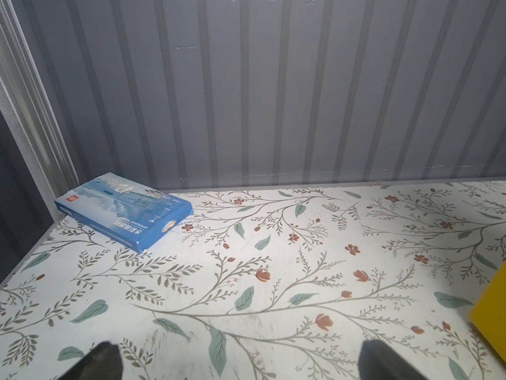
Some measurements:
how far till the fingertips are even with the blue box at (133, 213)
24.6 centimeters.

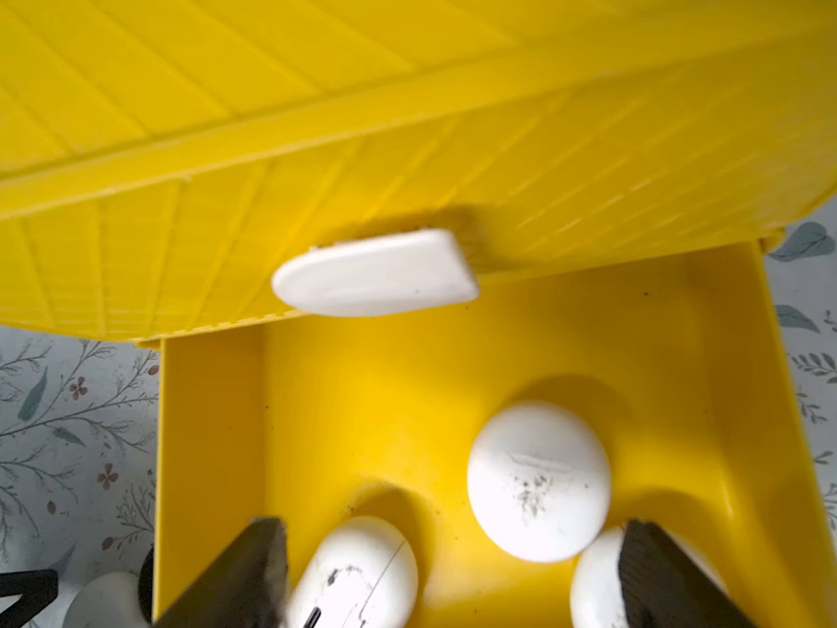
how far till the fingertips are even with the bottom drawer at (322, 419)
9.2 centimeters.

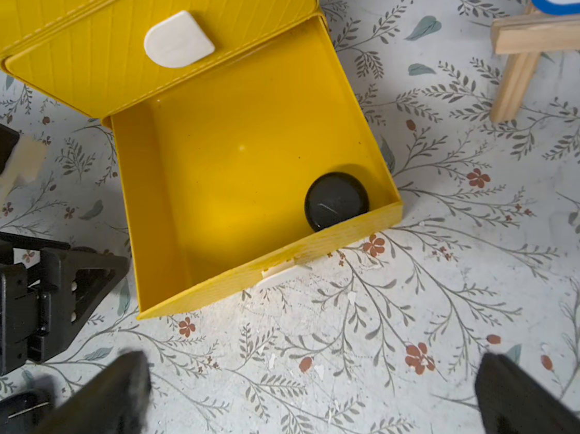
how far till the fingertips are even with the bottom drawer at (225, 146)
23.6 centimeters.

